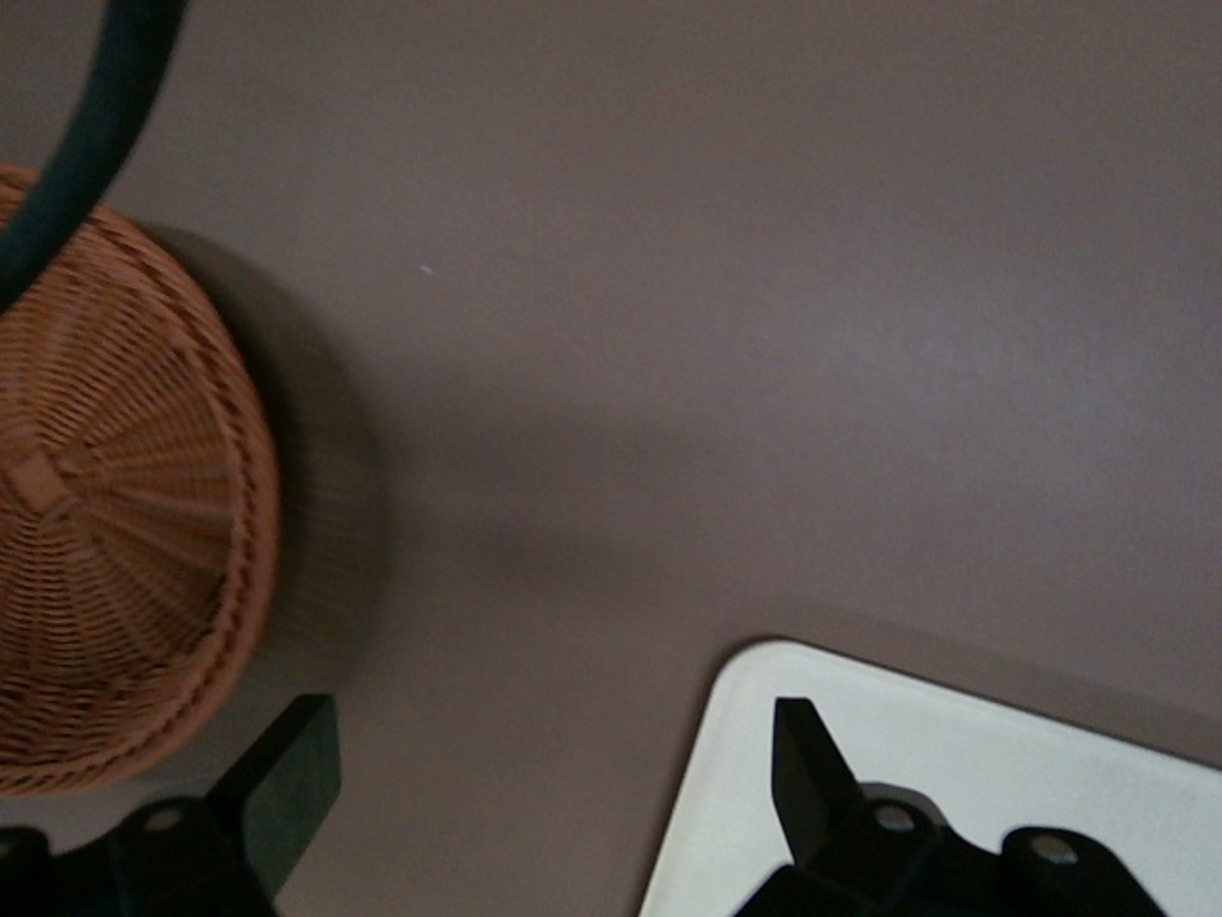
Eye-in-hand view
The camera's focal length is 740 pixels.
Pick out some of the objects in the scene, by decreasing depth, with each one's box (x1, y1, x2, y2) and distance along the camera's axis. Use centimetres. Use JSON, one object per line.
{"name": "brown wicker basket", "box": [0, 208, 279, 797], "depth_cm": 36.4}
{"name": "white board", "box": [642, 642, 1222, 917], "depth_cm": 35.2}

